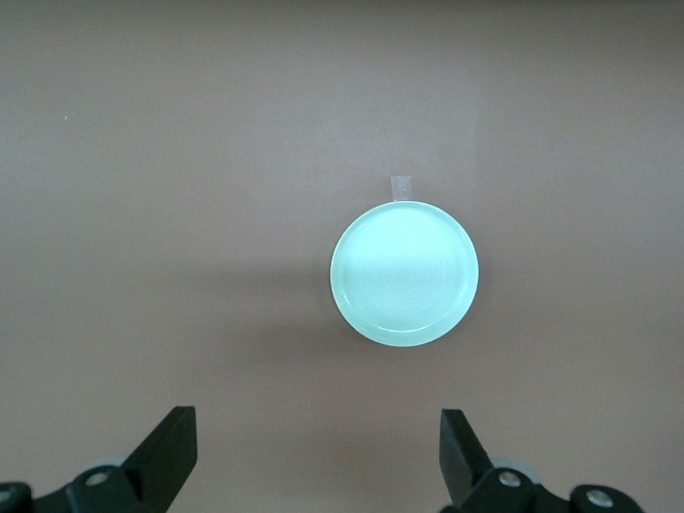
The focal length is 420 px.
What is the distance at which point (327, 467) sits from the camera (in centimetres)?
56.9

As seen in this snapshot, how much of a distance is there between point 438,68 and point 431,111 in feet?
0.164

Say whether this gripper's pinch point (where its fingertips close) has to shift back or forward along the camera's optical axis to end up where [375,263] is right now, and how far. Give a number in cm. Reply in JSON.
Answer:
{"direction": "forward", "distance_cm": 36.2}

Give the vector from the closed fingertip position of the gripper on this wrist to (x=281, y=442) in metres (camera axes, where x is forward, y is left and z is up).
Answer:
(0.400, 0.077, -0.186)

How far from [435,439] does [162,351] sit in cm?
38.5

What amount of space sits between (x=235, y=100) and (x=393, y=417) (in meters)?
0.454

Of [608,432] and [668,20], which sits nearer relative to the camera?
[668,20]

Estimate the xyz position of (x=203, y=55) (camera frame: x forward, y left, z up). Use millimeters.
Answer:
(490, 169, 246)

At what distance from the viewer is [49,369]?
0.550 metres

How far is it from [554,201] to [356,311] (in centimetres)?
28.3

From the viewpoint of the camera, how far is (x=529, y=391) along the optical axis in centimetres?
55.1

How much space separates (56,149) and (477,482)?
592 millimetres

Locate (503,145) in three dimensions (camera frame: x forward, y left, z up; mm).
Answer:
(504, -194, 141)

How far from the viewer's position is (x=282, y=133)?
50.3 cm

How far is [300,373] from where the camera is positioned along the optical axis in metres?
0.549

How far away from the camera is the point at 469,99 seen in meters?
0.497

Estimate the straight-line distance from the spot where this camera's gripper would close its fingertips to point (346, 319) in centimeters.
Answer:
36.9

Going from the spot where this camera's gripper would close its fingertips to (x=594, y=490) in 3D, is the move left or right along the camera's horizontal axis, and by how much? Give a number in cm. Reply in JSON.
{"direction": "right", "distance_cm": 7.0}

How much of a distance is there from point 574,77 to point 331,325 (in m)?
0.424

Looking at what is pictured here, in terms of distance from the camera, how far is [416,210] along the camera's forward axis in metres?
0.513

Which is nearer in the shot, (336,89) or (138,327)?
(336,89)

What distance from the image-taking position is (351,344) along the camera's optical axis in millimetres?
543

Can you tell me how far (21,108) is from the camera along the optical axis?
50.0 cm

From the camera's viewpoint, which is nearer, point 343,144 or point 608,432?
point 343,144

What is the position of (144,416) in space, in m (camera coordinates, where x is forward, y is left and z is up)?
(0.559, 0.273, -0.211)
